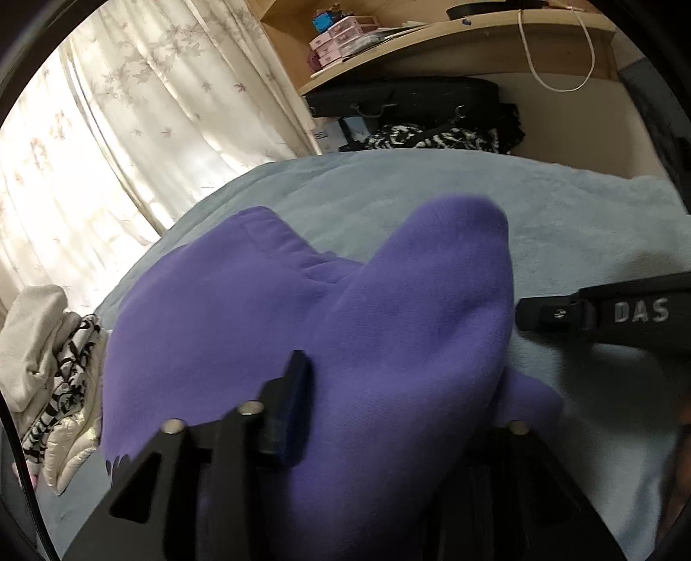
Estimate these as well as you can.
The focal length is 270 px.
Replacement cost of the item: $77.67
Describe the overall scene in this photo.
A black gripper is at a purple piece of fabric lying on a pale blue-grey bed surface. Folded cloths sit at the left near light patterned curtains, and a wooden shelf with assorted items is in the background.
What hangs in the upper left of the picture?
Light patterned curtains
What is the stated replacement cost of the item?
$77.67
which one closer to camera, the purple garment seen at 328,327 or the spot at 169,330?
the purple garment seen at 328,327
the depth at the spot at 329,363? I need it in cm.
9.6 cm
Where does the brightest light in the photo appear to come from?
Through the curtains on the left
